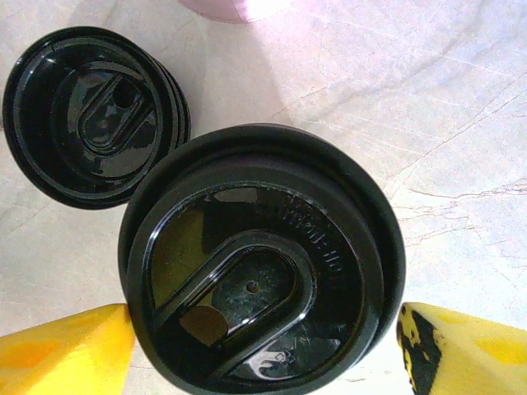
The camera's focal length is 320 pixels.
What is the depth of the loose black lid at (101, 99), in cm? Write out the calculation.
Physical size ≈ 9.0 cm
Endpoints: (26, 176), (147, 53)
Apparent size = √((147 − 26)² + (176 − 53)²) = 173 px
Depth = focal length × physical size / apparent size = 320 × 9.0 / 173 = 16.6 cm
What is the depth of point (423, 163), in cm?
19.2
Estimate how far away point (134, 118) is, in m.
0.17
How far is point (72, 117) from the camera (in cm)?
18.3
